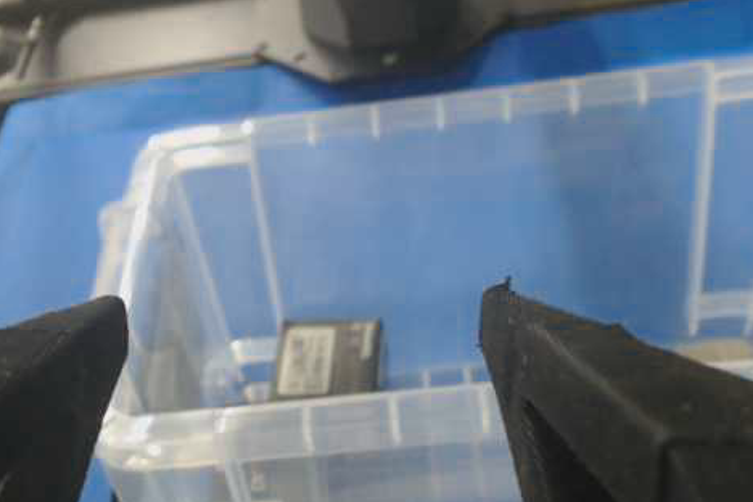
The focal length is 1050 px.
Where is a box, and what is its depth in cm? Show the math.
Position in the image: (329, 359)
Endpoints: (277, 360), (380, 360)
Apparent size = 380 - 277 = 103 px
Actual size ≈ 5.2 cm
Depth = focal length · actual size / apparent size = 1050 · 5.2 / 103 = 53.0 cm
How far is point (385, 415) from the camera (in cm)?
34.6
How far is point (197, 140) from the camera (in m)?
0.49
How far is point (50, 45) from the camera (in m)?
0.88
